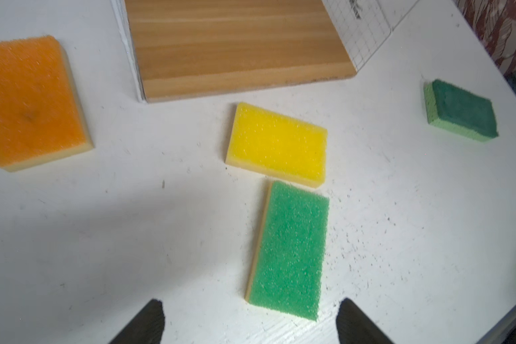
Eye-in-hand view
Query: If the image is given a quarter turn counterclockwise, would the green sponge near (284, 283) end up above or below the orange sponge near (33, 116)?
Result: above
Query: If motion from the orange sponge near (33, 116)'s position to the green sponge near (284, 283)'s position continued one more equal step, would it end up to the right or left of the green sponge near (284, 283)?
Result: right
